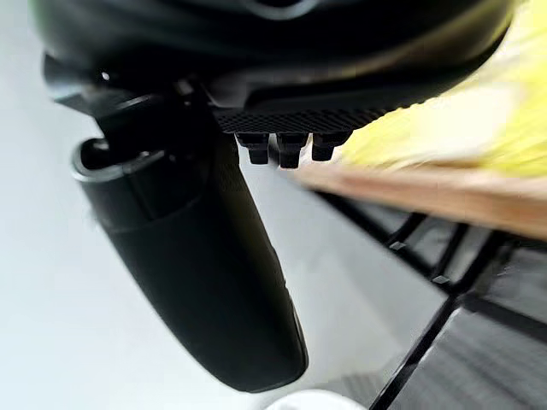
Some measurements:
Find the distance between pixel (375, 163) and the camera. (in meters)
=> From the viewpoint of this photo, pixel (375, 163) is 0.336 meters away.
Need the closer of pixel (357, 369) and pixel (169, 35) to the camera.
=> Measured from the camera, the closer of pixel (357, 369) and pixel (169, 35) is pixel (169, 35).
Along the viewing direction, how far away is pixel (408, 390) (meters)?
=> Pixel (408, 390) sits 0.846 meters from the camera.
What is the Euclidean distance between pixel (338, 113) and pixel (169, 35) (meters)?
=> The actual distance between pixel (338, 113) and pixel (169, 35) is close to 0.039 meters.
